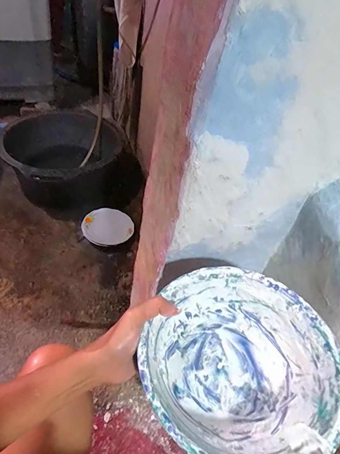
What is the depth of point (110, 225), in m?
1.209
